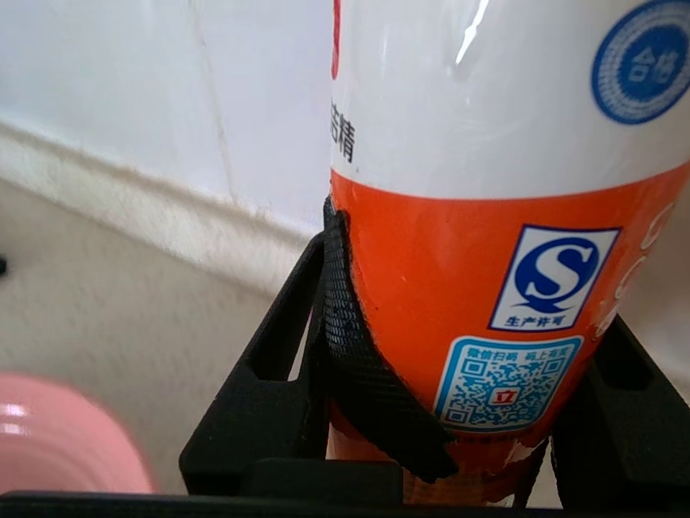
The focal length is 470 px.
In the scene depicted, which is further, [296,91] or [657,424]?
[296,91]

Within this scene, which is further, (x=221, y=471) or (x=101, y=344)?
(x=101, y=344)

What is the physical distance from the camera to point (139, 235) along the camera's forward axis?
0.351 m

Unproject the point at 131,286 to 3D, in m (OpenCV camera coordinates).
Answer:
(-0.141, 0.018, 0.322)

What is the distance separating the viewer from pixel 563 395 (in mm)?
74

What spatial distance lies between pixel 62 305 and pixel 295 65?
22.1cm

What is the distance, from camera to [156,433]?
0.241 metres

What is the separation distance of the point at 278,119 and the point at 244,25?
0.042m

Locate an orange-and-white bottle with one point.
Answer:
[502, 215]

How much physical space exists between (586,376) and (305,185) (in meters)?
0.186

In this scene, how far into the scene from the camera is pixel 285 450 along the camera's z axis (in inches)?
2.73

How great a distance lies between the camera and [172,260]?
13.39 inches

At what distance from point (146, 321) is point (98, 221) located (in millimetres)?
122

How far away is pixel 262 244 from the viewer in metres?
0.280

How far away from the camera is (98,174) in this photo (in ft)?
1.090

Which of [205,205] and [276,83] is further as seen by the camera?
[205,205]

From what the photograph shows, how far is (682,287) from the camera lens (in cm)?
15.0

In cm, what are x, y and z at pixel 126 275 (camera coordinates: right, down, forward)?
(-14.7, 1.1, 33.0)
